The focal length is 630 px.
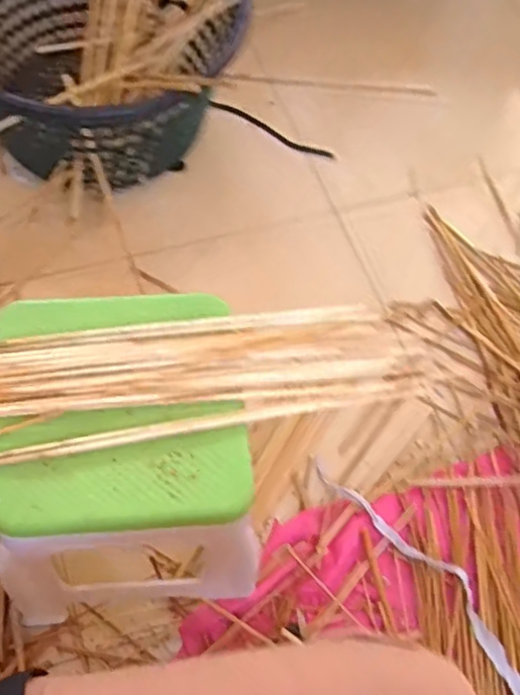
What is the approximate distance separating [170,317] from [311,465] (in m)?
0.382

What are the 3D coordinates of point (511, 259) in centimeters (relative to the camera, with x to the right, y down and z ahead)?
(41.8, -13.9, 116.3)

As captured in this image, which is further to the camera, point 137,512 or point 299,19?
point 299,19

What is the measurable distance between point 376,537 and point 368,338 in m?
0.355

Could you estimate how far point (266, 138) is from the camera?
4.101 ft

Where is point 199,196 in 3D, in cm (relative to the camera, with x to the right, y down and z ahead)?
(-11.1, -25.7, 115.4)

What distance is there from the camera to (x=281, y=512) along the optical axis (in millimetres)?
874

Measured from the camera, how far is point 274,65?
1.346 meters

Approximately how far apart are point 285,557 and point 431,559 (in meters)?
0.202

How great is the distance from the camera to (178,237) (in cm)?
108.7

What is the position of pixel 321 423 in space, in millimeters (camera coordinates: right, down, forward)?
(90, 118, 960)

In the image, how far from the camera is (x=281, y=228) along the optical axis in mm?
1143

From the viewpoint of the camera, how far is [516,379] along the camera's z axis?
1023 millimetres

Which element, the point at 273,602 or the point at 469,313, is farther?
the point at 469,313

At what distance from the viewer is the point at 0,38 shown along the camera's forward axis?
1227 millimetres

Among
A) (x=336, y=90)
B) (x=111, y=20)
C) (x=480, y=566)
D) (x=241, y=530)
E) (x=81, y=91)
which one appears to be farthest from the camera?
(x=336, y=90)

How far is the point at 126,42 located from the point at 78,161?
23.1 centimetres

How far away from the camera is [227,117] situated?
1250mm

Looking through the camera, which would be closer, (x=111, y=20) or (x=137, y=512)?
(x=137, y=512)

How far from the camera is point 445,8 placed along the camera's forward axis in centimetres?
166.9

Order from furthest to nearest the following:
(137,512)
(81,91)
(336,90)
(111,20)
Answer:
(336,90)
(111,20)
(81,91)
(137,512)

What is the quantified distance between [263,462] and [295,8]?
1.061 m

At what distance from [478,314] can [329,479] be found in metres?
0.382
